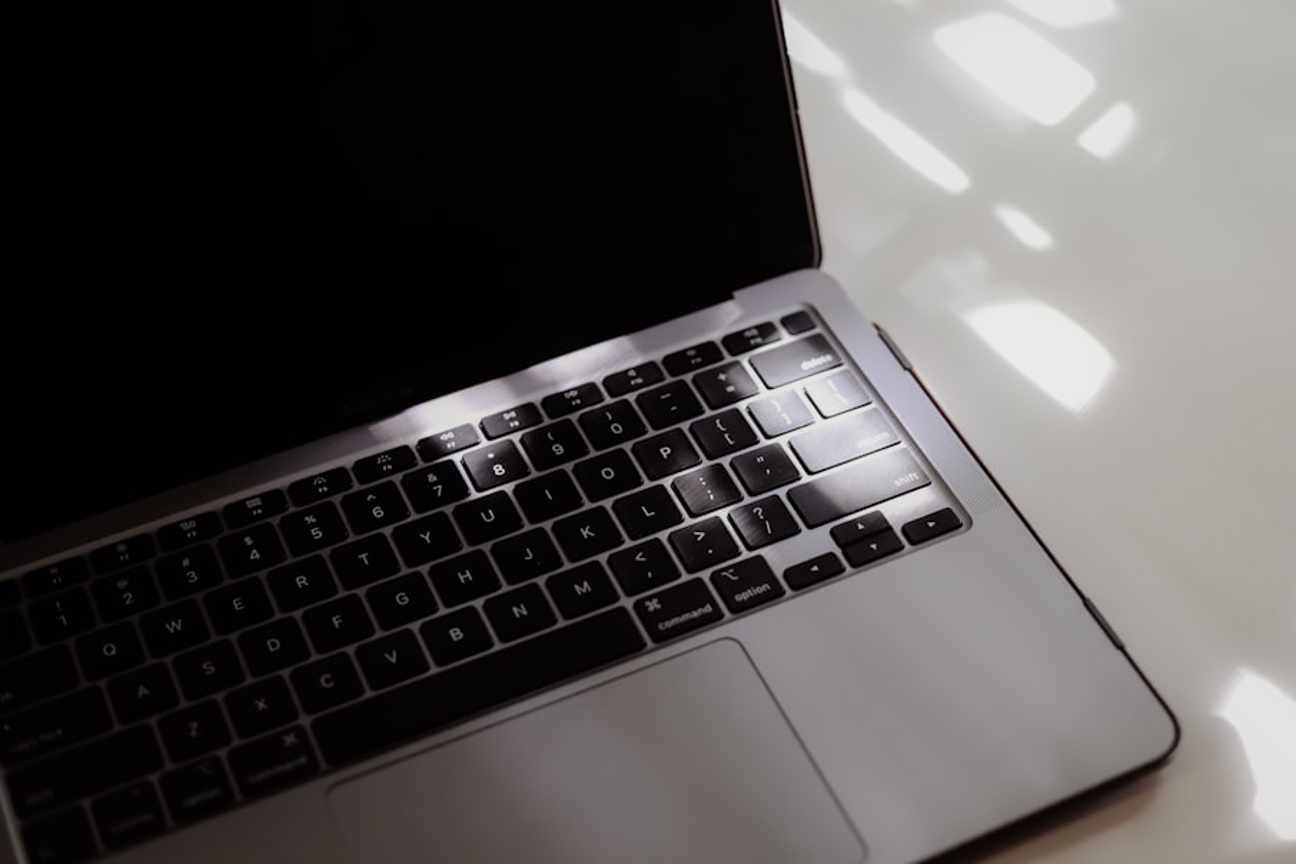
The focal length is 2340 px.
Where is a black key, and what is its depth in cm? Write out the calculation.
Position in the image: (474, 687)
Opposite edges: (319, 744), (634, 627)
Apparent size = sqrt((634 - 319)**2 + (744 - 627)**2) = 336 px
Actual size ~ 9.0 cm
Distance from the camera = focal length * actual size / apparent size = 2340 * 9.0 / 336 = 62.7 cm
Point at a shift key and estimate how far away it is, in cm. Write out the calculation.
Position in the image: (83, 771)
Opposite edges: (12, 797), (156, 744)
Apparent size = sqrt((156 - 12)**2 + (797 - 744)**2) = 153 px
Actual size ~ 4.0 cm
Distance from the camera = focal length * actual size / apparent size = 2340 * 4.0 / 153 = 61.2 cm
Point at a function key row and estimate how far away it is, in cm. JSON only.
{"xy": [468, 437], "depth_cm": 67.4}
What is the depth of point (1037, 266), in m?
0.753
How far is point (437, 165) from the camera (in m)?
0.653
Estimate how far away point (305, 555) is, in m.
0.648
